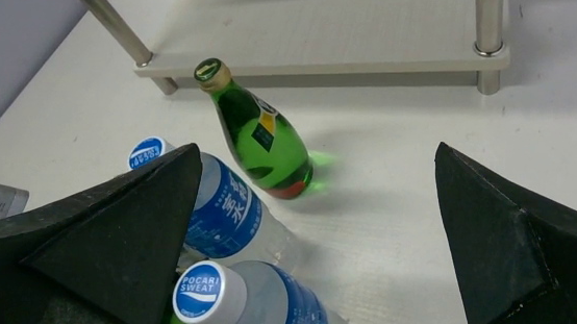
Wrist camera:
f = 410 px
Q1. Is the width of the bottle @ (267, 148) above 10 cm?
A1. No

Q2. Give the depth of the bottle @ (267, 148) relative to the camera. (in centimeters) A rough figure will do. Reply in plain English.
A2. The bottle @ (267, 148) sits about 38 cm away.

